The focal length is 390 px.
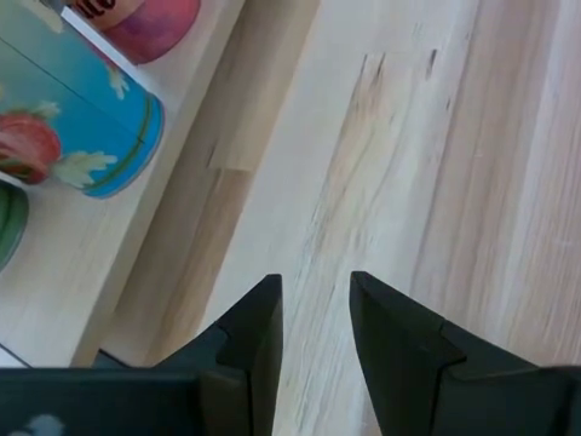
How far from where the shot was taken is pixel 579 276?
0.140m

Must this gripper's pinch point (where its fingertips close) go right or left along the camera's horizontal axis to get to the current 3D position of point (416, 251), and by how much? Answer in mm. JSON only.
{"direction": "right", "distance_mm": 47}

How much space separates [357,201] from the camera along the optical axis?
18.9cm

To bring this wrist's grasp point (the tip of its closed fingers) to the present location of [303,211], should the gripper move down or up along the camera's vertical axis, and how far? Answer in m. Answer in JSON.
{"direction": "up", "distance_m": 0.024}

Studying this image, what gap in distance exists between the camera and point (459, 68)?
0.191 metres

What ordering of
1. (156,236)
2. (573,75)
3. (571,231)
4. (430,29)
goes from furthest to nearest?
(156,236)
(430,29)
(573,75)
(571,231)

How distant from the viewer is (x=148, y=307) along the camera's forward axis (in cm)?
22.3

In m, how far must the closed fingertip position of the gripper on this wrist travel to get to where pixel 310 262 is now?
0.078

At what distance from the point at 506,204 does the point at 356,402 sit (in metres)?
0.100

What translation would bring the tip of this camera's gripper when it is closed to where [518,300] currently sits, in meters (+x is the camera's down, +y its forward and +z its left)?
(0.010, 0.035, -0.077)

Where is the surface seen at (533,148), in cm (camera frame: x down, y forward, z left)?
(-2.8, 16.2, -9.9)

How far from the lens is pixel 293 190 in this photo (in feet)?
0.682

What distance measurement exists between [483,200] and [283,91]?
0.132 metres

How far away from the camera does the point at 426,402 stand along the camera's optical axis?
0.208 feet

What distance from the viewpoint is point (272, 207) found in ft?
0.688

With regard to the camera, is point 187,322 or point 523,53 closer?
point 523,53

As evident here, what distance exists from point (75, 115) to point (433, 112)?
0.531 feet

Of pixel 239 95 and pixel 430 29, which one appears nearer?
pixel 430 29

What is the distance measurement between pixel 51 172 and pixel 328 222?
0.135m

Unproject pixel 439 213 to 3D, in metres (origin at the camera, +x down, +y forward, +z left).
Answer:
(-0.002, 0.170, -0.064)

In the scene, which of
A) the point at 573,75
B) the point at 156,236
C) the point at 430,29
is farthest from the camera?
the point at 156,236

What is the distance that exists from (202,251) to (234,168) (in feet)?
0.171

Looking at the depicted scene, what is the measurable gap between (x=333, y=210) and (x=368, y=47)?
0.098 meters

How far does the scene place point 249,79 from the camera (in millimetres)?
255

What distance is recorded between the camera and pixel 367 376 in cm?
9.1

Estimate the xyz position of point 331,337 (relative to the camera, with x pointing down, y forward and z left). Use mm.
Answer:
(52, 170, -17)

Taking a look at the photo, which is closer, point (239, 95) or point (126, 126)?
point (126, 126)
